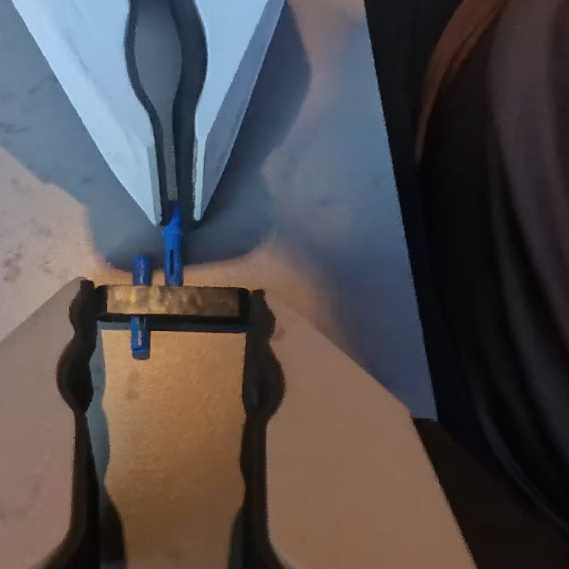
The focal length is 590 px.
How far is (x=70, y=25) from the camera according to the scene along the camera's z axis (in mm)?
119

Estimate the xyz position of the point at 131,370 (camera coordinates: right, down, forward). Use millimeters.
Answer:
(-40, 22, 144)

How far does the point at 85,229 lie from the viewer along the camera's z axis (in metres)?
0.15

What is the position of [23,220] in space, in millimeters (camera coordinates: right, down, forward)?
(-71, -17, 151)

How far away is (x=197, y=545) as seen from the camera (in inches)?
5.22

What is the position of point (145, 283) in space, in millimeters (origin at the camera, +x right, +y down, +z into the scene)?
(-37, 0, 148)

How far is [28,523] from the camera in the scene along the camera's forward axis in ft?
0.22

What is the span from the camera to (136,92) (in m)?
0.13

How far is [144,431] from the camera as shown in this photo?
5.47 inches

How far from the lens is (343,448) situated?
8.8 centimetres

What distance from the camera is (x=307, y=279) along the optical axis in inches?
6.40

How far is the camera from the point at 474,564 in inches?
2.88
